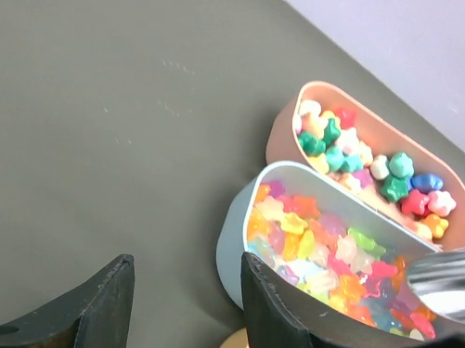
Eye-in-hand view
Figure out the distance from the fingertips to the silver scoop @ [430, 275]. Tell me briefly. Distance is 18.8cm.
